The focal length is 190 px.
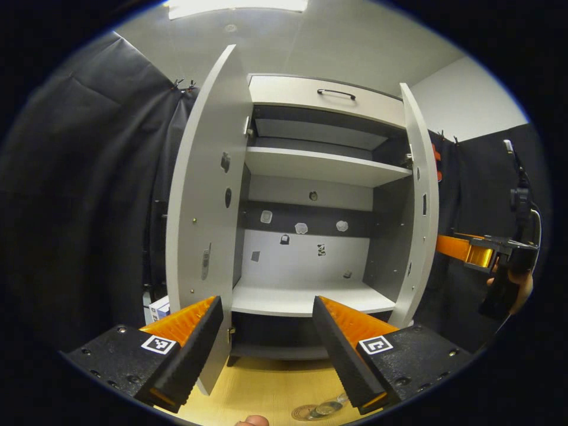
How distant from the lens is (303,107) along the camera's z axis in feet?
1.48

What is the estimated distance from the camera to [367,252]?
2.250 feet

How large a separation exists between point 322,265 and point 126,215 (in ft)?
2.51

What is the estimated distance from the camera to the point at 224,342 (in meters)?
0.32

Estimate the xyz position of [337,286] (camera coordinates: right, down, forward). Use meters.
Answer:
(0.199, 0.301, 0.620)

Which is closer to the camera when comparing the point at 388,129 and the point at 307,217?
the point at 388,129

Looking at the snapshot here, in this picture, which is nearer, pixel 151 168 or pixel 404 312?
pixel 404 312

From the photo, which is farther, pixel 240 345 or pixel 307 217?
pixel 307 217

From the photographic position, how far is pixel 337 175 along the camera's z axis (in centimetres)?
60.8

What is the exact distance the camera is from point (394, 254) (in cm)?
49.8

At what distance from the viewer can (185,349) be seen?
0.06 metres

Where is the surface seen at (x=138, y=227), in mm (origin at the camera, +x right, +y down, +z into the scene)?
(-560, 62, 569)

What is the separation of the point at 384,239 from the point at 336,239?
0.18m

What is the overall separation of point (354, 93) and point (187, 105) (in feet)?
2.43

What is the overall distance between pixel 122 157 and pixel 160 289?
64.4cm

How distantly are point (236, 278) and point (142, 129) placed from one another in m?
0.70

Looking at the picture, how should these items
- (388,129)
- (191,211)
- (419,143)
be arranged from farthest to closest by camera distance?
(388,129), (419,143), (191,211)

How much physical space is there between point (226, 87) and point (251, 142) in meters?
0.28

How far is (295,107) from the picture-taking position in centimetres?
45.1

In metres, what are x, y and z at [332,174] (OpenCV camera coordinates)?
(0.160, -0.144, 0.597)

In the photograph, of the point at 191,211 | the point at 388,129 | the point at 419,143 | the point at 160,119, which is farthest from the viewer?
the point at 160,119

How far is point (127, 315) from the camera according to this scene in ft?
1.47

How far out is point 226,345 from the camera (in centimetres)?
34.3
